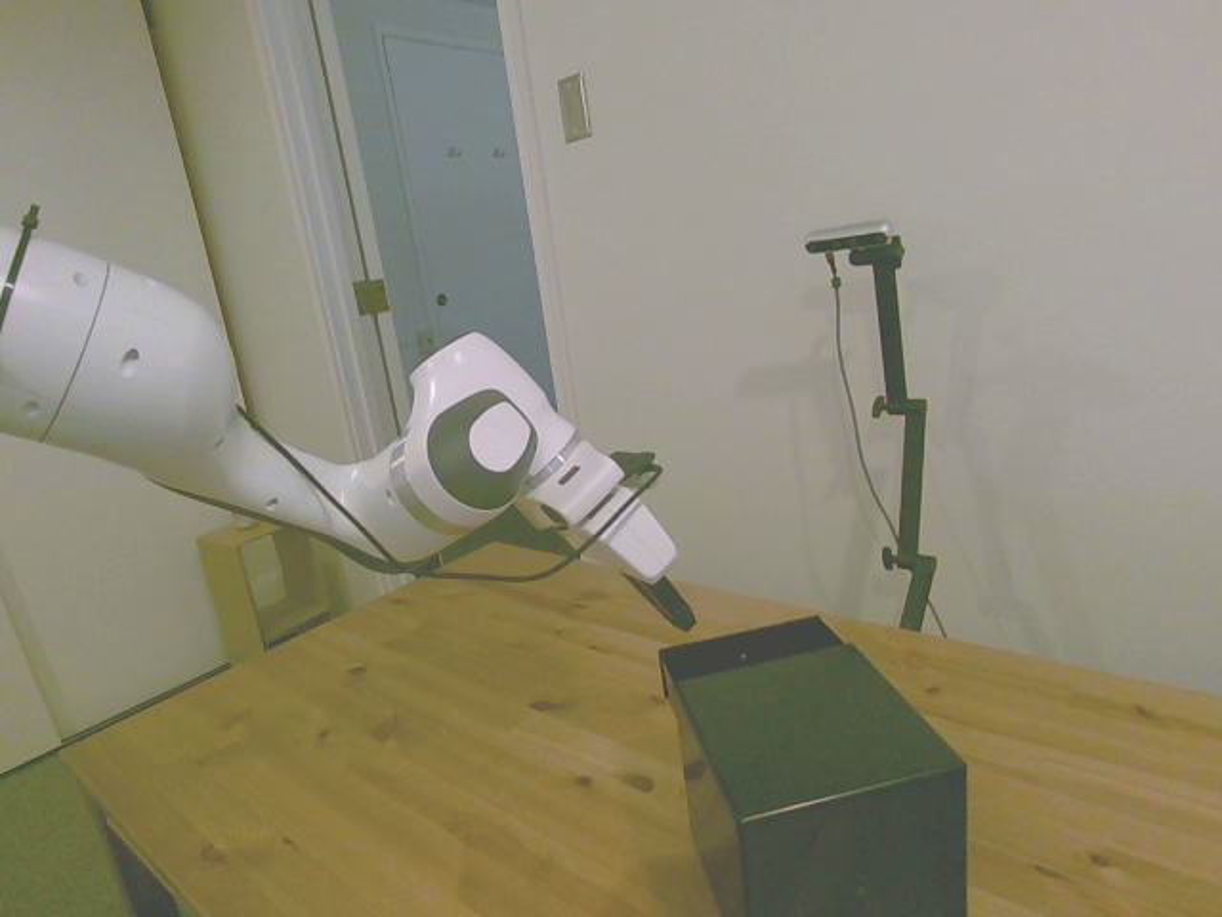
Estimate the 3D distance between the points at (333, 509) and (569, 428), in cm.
20.6
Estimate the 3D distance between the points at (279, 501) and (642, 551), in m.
0.279
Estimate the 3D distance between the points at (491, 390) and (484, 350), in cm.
4.6
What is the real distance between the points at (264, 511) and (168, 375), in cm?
16.3
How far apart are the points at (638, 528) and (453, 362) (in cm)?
20.1
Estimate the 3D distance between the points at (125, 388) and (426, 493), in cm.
20.5
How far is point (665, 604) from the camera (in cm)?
70.5
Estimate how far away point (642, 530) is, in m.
0.609
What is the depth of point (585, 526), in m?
0.610
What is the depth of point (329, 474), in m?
0.603
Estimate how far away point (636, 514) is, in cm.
61.0
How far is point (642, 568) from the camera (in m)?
0.608
